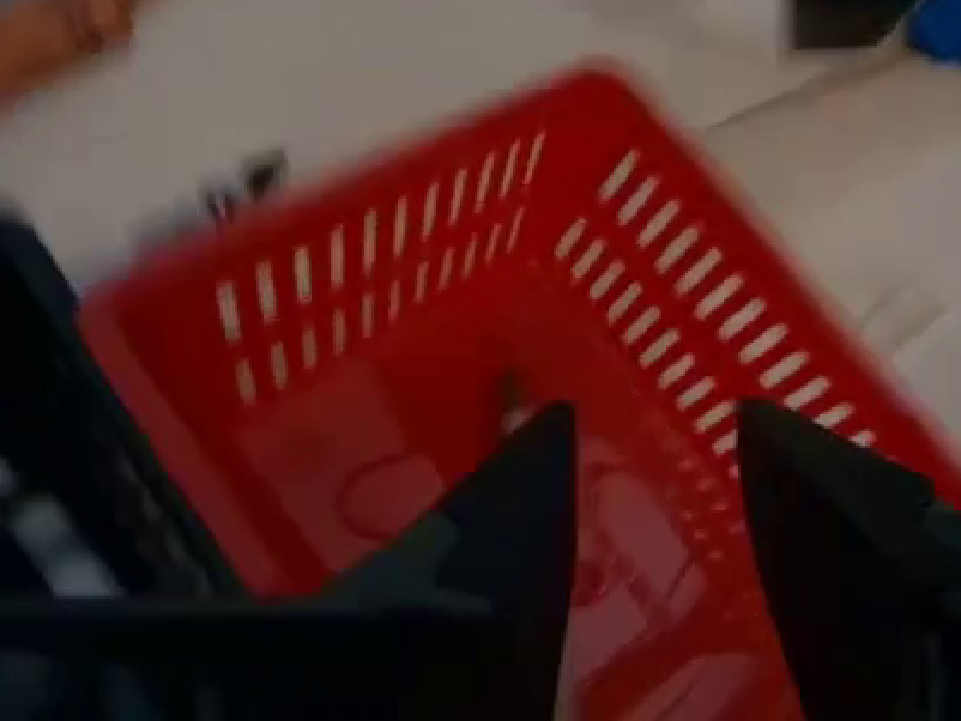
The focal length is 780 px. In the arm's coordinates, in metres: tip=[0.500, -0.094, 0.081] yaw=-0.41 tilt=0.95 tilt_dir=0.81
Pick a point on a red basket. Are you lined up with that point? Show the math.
Red basket: at (540, 338)
Where the gripper would land if lowered straight down: (494, 542)
Error right in the image ≈ 0.007 m
Error up in the image ≈ 0.050 m
Image right, in the arm's axes = (cos(yaw), sin(yaw)) = (cos(-0.41), sin(-0.41)) = (0.917, -0.399)
Image up, in the arm's axes = (-sin(yaw), cos(yaw)) = (0.399, 0.917)
Move = error right · image right + error up · image up = 0.007 · (0.917, -0.399) + 0.050 · (0.399, 0.917) = (0.026, 0.043) m
Target = tip + move = (0.500, -0.094) + (0.026, 0.043) = (0.526, -0.051) m
Distance to move = √(0.026² + 0.043²) = 0.050 m
Lined up (within 0.02 m)? 0.050 ≥ 0.02, so no
